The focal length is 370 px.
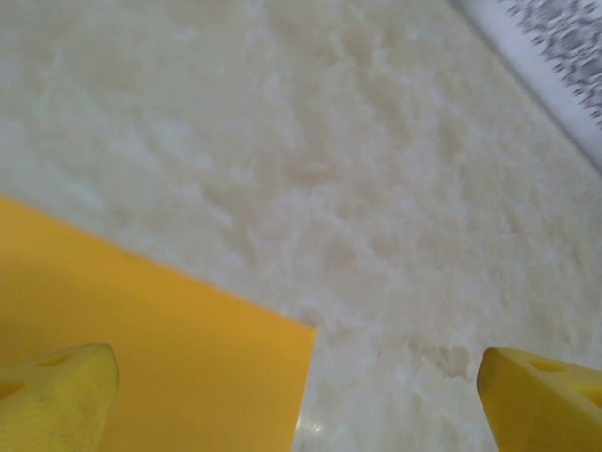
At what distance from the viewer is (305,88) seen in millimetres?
275

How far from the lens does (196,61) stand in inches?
8.92

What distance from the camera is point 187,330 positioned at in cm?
18.4

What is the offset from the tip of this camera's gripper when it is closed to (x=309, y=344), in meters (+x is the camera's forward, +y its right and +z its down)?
(0.129, 0.008, 0.035)

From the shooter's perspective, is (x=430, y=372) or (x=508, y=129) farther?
(x=508, y=129)

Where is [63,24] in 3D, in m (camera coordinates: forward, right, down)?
(0.187, -0.118, -0.105)

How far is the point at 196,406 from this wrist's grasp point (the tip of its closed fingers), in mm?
109

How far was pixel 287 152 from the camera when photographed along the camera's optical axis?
0.250 meters

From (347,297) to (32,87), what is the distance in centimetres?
20.9

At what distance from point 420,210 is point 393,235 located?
0.154 ft

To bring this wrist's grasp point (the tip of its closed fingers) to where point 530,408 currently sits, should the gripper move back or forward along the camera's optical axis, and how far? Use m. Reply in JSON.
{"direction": "back", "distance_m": 0.018}

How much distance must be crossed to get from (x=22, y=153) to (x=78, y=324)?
0.080m

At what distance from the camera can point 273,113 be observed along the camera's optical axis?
251mm

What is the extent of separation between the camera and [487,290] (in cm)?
34.8

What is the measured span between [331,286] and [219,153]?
0.110 meters

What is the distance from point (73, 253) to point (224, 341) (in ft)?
0.274

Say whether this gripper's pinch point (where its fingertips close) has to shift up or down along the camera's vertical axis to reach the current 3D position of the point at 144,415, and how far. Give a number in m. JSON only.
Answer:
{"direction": "down", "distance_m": 0.049}

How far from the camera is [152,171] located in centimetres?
19.4

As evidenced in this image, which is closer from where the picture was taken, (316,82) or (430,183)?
(316,82)

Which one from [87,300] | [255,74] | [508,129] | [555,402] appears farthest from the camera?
[508,129]

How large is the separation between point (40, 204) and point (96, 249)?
30 millimetres

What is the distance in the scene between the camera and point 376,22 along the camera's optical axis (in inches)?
13.93

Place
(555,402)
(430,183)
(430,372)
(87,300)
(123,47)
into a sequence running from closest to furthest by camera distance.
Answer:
(555,402) < (87,300) < (123,47) < (430,372) < (430,183)

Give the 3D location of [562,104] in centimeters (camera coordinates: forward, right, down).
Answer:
(56.7, 41.5, -19.2)

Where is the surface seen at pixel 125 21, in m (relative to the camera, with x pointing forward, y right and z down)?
(0.206, -0.095, -0.117)

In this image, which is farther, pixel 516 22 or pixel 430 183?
pixel 516 22

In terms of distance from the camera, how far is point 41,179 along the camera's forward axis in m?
0.164
